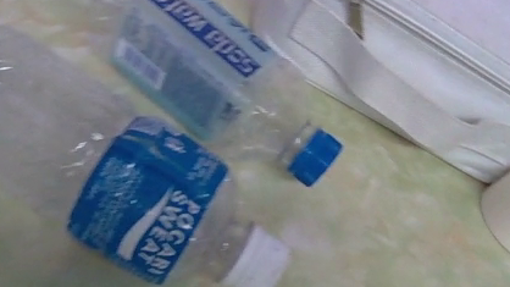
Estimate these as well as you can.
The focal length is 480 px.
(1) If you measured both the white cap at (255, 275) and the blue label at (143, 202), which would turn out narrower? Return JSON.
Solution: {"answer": "white cap"}
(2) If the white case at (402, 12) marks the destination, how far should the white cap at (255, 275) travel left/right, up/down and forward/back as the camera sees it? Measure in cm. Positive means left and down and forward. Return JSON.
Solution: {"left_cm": -8.9, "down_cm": -14.4, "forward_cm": 9.0}
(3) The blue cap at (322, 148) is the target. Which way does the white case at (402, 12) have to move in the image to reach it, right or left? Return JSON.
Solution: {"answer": "left"}
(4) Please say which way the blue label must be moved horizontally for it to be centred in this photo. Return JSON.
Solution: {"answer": "right"}
